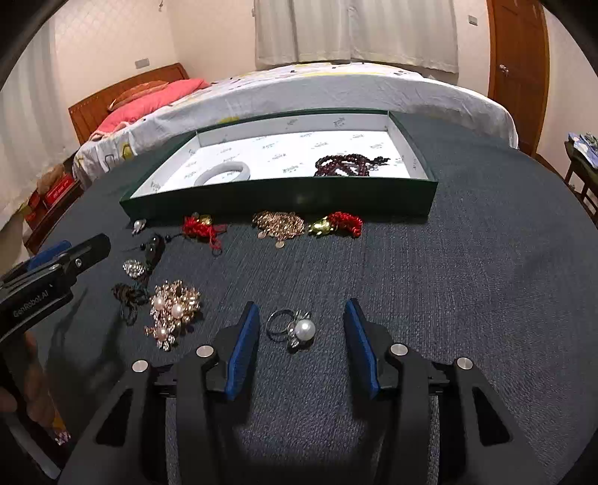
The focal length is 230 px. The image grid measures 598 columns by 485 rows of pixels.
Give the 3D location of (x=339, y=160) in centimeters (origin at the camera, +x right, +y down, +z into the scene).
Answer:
(4.0, -9.6, 23.1)

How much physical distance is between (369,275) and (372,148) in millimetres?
195

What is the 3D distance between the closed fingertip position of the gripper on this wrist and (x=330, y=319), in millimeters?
16

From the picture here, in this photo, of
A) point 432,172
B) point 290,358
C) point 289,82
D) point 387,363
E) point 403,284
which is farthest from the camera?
point 289,82

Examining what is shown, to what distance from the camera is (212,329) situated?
130 mm

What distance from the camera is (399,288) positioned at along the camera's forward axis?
0.132 metres

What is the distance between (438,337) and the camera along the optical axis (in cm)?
10.6

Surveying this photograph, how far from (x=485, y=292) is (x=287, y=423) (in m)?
0.146

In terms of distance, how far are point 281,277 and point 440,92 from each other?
604mm

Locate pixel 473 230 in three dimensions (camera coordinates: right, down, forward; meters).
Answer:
(0.146, -0.017, 0.154)

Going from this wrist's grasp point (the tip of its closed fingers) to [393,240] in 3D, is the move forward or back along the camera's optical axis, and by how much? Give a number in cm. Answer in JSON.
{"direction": "forward", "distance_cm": 3.0}

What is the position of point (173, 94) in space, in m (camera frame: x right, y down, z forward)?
(-0.843, -1.019, 1.058)

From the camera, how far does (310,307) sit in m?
0.133

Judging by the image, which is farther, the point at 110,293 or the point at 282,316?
the point at 110,293

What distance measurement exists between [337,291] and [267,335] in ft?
0.163

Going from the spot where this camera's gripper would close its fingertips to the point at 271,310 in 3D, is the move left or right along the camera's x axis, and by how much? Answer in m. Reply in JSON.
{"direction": "left", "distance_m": 0.020}

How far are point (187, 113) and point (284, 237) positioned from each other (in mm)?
706

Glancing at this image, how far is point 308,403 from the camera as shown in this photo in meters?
0.095

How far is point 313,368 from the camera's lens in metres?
0.108

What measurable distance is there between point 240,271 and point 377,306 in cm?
9.5

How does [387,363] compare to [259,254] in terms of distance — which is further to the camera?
[259,254]

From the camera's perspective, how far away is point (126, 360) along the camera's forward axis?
114mm

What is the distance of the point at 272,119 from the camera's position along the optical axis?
31.8cm

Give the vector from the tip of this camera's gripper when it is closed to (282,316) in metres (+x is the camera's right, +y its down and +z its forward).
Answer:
(-0.013, 0.003, 0.002)

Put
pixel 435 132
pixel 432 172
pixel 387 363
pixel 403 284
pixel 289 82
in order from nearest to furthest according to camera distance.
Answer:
pixel 387 363
pixel 403 284
pixel 432 172
pixel 435 132
pixel 289 82

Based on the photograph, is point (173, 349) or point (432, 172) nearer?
point (173, 349)

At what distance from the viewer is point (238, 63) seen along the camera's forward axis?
1509 millimetres
